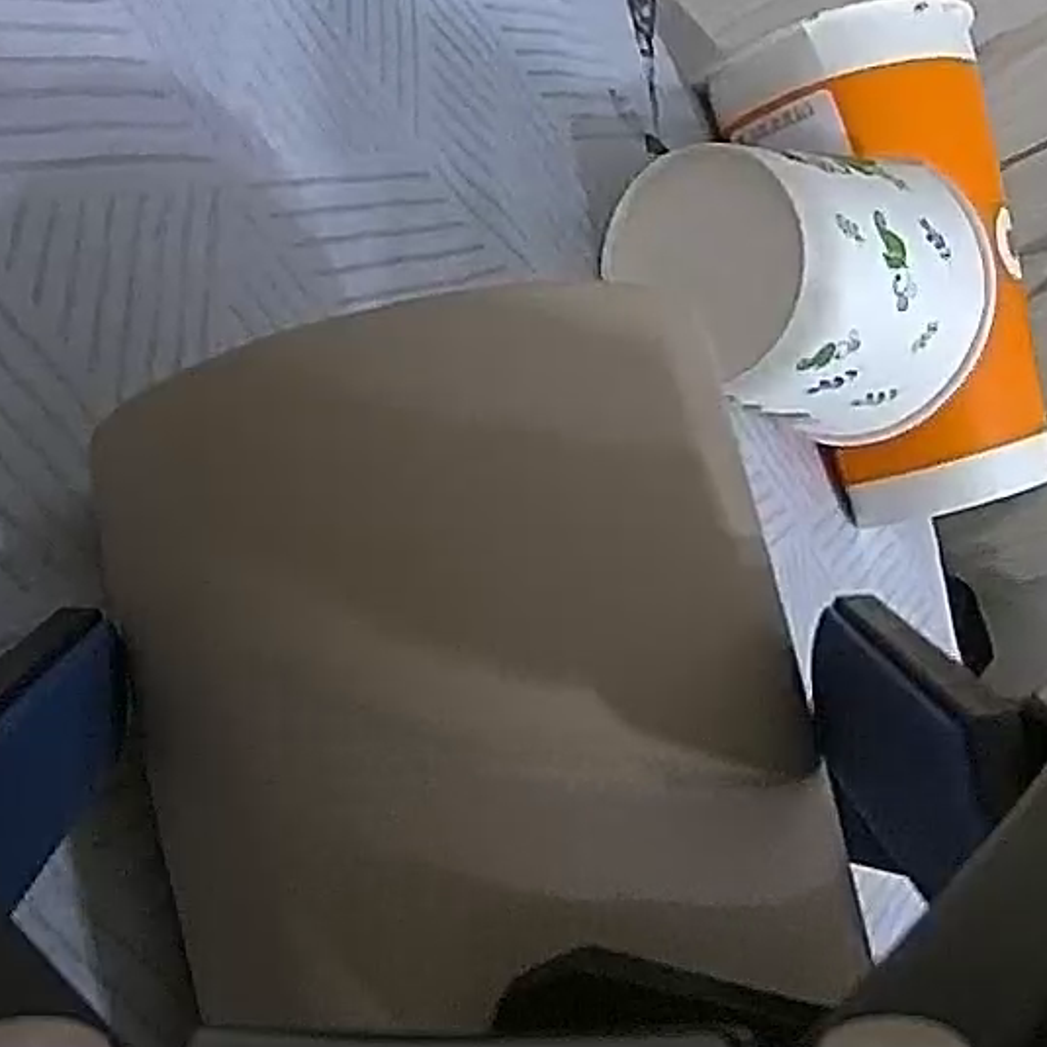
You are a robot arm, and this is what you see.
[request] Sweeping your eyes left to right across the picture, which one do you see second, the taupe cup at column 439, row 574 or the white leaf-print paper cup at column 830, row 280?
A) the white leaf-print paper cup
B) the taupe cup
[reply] A
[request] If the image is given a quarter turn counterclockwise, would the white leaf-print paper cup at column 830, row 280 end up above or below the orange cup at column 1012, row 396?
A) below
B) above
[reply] A
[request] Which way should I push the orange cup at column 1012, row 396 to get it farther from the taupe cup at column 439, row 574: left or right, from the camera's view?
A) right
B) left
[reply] A
